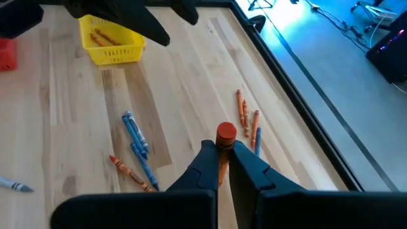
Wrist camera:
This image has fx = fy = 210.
Going by depth from the camera, is the spot at pixel (308, 188) the nearer one relative to the thin orange-red wax crayon at (224, 145)?
No
If I'm looking through this camera, how far away is the spot at pixel (26, 88)? A rough figure will do.
36cm
Would you say the spot at pixel (171, 127) sits under 20cm away from the camera?
No
farther from camera: the spot at pixel (389, 13) or the spot at pixel (36, 63)?
The spot at pixel (389, 13)
